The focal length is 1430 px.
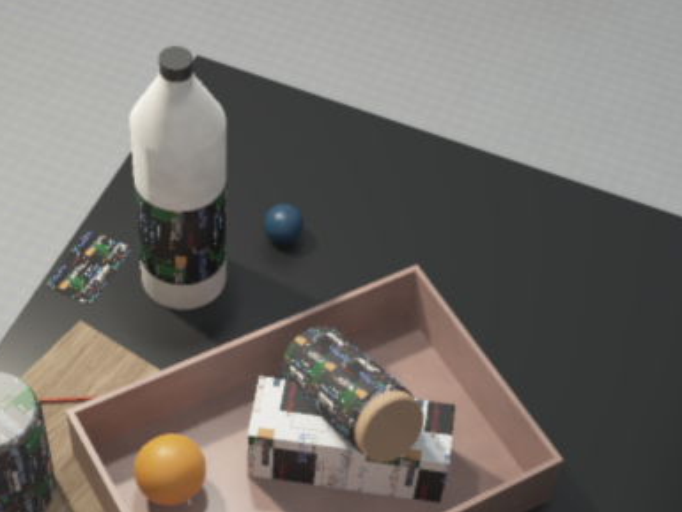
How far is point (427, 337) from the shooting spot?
147.8cm

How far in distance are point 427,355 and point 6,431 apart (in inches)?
17.71

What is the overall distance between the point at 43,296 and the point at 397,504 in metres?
0.432

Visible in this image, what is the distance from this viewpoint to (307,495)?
4.448 ft

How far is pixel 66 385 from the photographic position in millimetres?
1421

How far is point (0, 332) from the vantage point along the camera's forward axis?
2.244m

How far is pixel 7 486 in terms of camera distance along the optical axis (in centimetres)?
126.1

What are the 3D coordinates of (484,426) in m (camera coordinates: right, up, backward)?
(0.143, -0.170, -1.418)

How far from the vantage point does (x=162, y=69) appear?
1.277 meters

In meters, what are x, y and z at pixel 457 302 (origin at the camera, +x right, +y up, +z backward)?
(0.125, -0.049, -1.521)

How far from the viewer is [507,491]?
1299 millimetres

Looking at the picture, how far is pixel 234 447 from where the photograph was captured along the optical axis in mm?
1384
